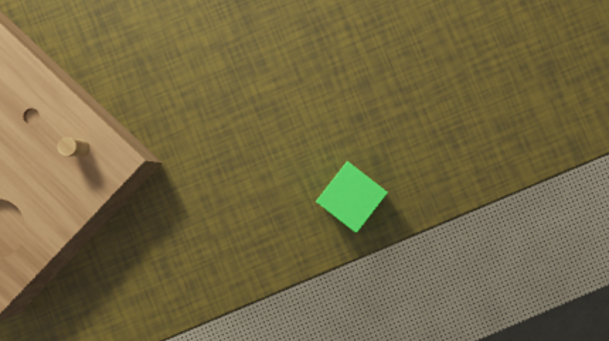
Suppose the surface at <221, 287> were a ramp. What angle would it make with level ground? Around 0°.
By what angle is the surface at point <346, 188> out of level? Around 0°.
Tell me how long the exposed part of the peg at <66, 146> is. Around 1.9 cm.
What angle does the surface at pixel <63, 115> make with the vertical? Around 90°.
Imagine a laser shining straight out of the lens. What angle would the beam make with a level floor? Around 85°.
